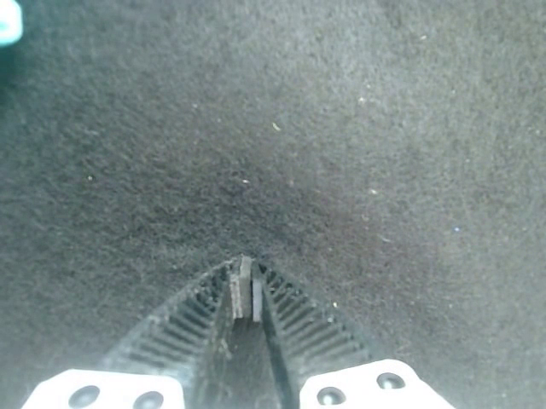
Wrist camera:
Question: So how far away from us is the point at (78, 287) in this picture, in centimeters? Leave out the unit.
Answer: 13.3

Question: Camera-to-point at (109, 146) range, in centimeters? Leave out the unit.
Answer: 12.6

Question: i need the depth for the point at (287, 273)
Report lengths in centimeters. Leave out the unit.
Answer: 13.8

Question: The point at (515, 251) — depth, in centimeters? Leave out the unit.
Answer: 14.3

